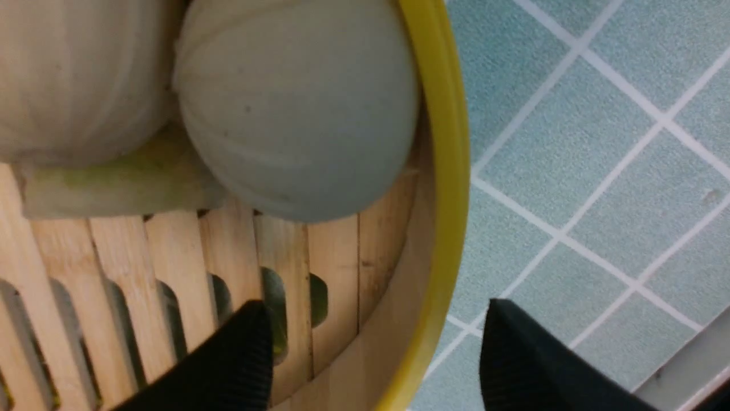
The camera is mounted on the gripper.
| 3D dist the spot at (x=178, y=152) to the spot at (x=378, y=389) | 73 mm |
| real distance the spot at (x=668, y=80) to the spot at (x=537, y=198) | 50 mm |
| the spot at (x=522, y=122) to the spot at (x=17, y=145) straight line | 126 mm |
| the spot at (x=77, y=50) distance from viewpoint | 78 mm |
| the spot at (x=17, y=145) camera distance | 84 mm |
| range to the spot at (x=378, y=389) | 126 mm |
| the spot at (x=522, y=122) camera distance | 154 mm |
